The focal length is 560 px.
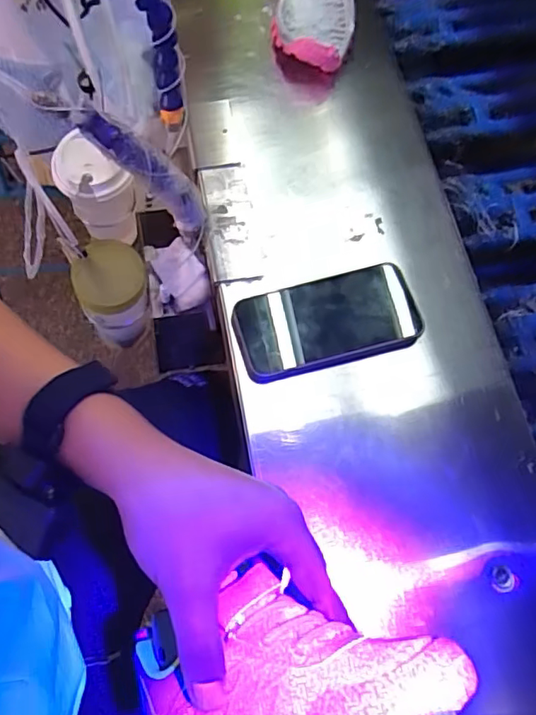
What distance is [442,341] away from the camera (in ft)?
1.754

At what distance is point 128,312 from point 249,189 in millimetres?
181

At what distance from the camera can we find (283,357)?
499 millimetres

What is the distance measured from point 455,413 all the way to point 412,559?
5.33 inches

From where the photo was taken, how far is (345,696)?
0.234 metres

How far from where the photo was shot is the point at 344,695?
0.769ft

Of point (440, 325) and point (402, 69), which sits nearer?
point (440, 325)

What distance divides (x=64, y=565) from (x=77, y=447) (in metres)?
0.246

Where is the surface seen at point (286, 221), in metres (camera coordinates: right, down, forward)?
(0.014, -0.134, 0.570)

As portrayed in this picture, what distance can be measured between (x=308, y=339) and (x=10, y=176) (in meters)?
0.745

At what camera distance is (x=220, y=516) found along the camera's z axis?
0.270 m

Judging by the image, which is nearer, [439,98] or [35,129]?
[439,98]

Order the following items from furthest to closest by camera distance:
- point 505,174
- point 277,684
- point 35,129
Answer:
point 35,129 > point 505,174 > point 277,684

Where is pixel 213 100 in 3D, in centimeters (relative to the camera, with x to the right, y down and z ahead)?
(-6.6, -28.4, 62.9)

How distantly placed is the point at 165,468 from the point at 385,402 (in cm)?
28.2

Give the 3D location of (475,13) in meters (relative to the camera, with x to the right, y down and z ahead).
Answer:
(0.261, -0.444, 0.786)

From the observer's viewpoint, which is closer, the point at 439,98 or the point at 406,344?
the point at 406,344

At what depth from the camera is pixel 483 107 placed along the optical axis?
715mm

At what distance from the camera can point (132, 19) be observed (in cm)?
74.5

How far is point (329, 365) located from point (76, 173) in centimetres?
33.7

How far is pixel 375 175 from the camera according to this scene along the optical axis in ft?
2.010

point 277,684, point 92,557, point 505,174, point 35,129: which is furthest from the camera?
point 35,129

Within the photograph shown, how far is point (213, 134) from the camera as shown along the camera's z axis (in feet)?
1.940
